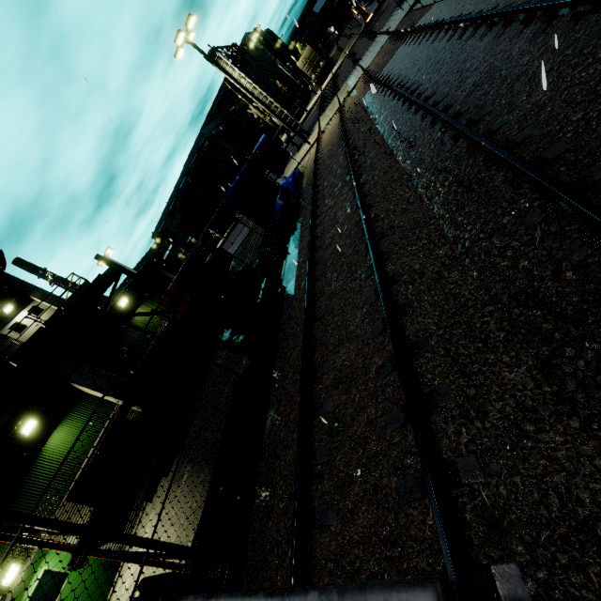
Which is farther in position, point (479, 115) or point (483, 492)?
point (479, 115)

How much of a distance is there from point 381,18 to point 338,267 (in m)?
31.2

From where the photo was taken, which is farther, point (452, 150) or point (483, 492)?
point (452, 150)

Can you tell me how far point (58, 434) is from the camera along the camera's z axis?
1094 cm

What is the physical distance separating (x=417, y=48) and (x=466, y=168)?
950 centimetres

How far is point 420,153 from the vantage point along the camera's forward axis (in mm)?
6797

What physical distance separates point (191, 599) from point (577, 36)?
842cm

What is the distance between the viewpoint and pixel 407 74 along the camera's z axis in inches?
415

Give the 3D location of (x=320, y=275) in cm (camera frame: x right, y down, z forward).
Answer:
(52, -65, 781)

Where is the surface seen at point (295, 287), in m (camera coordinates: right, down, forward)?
(-0.16, -0.40, 9.37)

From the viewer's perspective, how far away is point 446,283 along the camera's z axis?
4.20 meters

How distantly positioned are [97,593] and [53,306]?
17.9 m

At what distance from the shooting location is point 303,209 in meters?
13.6

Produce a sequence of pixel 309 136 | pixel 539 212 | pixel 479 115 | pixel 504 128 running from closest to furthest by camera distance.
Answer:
pixel 539 212, pixel 504 128, pixel 479 115, pixel 309 136

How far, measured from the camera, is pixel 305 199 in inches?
563

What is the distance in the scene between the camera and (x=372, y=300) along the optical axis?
5301 millimetres

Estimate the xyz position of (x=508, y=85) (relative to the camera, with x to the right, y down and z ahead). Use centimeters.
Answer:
(362, -374, 523)

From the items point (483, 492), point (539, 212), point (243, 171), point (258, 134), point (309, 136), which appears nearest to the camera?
point (483, 492)

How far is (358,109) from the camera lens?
47.8 feet

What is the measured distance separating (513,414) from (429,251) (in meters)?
2.80

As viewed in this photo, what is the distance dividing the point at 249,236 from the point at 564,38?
74.7 ft

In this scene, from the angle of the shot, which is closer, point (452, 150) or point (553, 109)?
point (553, 109)

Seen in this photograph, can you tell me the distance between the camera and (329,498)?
12.9ft
